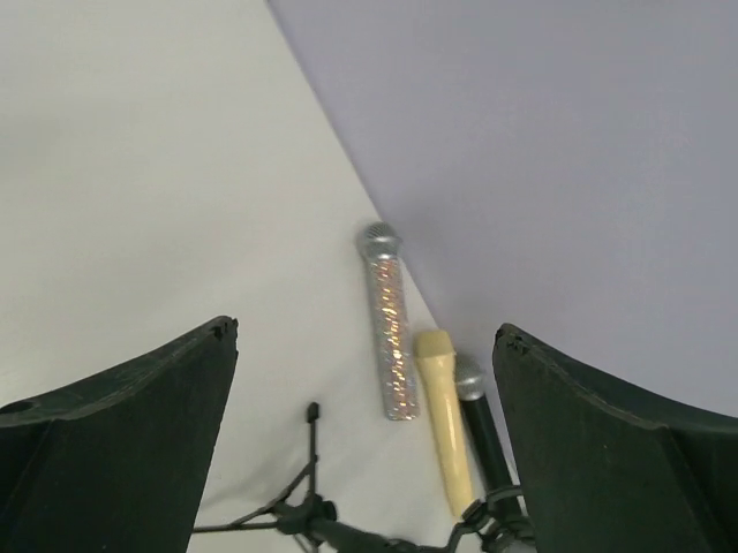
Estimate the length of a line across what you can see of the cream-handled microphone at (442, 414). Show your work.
Actual size ≈ 22.6 cm
Opposite edges: (432, 331), (455, 516)
Apparent size = sqrt((455 - 432)^2 + (516 - 331)^2) = 186 px
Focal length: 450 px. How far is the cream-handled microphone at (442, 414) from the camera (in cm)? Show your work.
Distance from the camera = focal length * actual size / apparent size = 450 * 22.6 / 186 = 54.7 cm
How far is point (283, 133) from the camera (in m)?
0.525
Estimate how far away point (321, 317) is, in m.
0.503
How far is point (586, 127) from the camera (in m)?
0.374
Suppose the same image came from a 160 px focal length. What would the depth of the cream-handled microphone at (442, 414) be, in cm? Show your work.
Distance from the camera = focal length * actual size / apparent size = 160 * 22.6 / 186 = 19.4 cm
